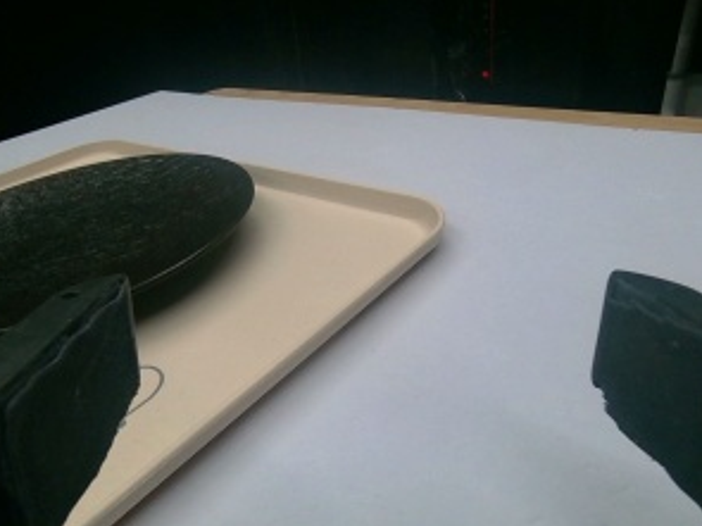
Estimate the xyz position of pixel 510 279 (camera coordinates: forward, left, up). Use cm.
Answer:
(23.6, -7.1, -0.7)

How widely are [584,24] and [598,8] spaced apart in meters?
0.06

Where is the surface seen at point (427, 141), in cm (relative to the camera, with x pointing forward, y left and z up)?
(40.6, -5.9, 9.4)

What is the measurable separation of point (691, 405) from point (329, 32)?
162.5 cm

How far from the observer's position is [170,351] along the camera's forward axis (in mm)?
207

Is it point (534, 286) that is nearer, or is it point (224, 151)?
point (534, 286)

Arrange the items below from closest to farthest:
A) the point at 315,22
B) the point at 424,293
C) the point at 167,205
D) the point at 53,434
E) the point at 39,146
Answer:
the point at 53,434 < the point at 424,293 < the point at 167,205 < the point at 39,146 < the point at 315,22

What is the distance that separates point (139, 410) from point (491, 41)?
188.8 centimetres

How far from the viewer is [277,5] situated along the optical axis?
1414 mm

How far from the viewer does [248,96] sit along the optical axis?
642 millimetres

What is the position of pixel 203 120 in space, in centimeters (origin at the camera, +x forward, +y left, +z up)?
(54.5, 15.8, 15.3)

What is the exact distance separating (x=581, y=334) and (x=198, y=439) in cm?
14.2

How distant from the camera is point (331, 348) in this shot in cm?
20.8

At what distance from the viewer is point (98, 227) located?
30.6 cm

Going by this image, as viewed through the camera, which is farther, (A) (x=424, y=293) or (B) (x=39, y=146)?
(B) (x=39, y=146)

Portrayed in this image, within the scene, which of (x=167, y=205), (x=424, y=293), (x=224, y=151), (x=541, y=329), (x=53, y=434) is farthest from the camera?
(x=224, y=151)

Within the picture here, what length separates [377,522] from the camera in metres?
0.14

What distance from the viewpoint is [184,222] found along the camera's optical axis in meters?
0.28

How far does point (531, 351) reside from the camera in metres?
0.19

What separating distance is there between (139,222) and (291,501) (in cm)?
21.0

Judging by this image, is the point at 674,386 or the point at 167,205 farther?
the point at 167,205

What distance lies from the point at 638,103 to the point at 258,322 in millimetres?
1654

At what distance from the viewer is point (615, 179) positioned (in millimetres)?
309
